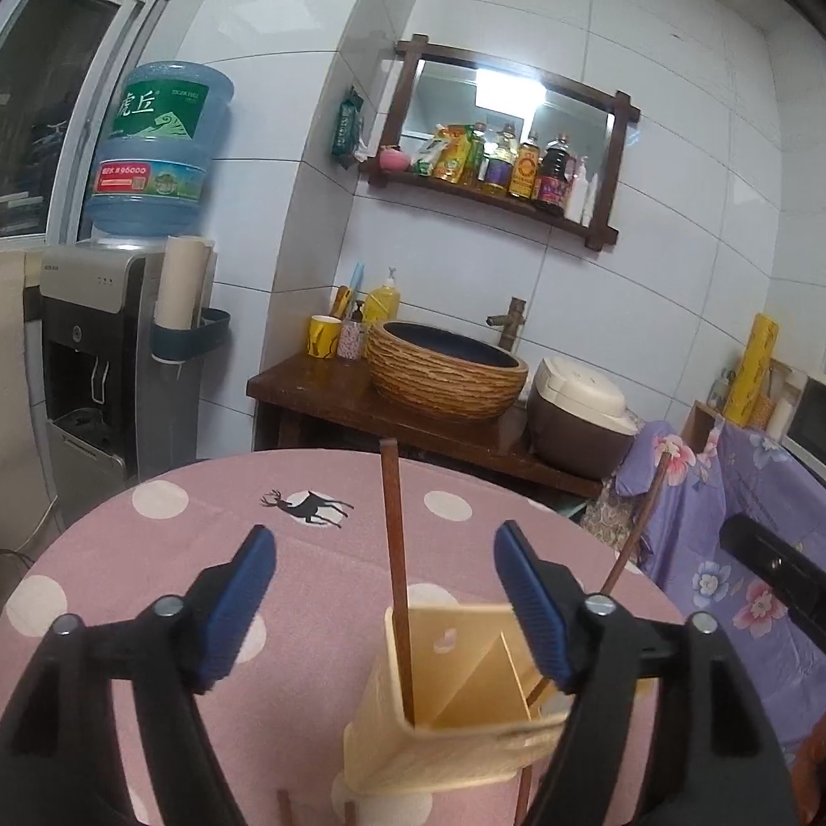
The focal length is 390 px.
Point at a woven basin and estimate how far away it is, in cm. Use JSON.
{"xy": [446, 374], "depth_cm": 74.3}
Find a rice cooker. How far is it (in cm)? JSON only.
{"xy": [583, 431], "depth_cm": 67.3}
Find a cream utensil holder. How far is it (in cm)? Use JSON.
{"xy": [474, 732], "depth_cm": 11.5}
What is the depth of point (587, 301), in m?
1.017
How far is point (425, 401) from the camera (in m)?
0.791
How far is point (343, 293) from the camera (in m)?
1.086
